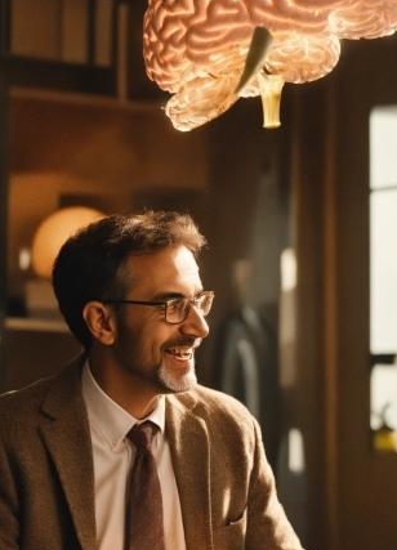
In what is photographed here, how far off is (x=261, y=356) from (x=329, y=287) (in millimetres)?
326

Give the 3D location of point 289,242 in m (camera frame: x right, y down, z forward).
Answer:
(0.31, -0.11, 4.71)

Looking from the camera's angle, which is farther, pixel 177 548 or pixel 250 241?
pixel 250 241

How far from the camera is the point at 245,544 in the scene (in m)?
2.43

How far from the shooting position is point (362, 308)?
4.56 meters

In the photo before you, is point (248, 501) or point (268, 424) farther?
point (268, 424)

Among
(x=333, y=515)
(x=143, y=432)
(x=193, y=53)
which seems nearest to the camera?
(x=193, y=53)

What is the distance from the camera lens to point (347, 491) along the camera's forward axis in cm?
445

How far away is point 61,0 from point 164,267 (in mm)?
2412

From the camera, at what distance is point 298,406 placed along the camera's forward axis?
15.3ft

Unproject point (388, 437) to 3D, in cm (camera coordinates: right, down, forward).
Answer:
(61, 52, 445)

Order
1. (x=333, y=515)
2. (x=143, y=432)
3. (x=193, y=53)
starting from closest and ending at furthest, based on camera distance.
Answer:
(x=193, y=53)
(x=143, y=432)
(x=333, y=515)

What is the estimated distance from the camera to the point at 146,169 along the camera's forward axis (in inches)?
189

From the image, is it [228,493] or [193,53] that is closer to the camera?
[193,53]

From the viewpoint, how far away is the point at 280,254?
473 cm

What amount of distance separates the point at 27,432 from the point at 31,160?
2607 millimetres

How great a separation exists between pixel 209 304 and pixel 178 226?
15 cm

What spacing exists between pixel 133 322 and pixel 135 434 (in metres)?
0.22

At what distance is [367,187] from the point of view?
15.0 feet

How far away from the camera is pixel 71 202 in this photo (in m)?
4.72

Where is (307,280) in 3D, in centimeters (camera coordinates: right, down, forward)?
(37, 2, 470)

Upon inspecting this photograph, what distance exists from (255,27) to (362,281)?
2724mm

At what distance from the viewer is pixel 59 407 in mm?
2257
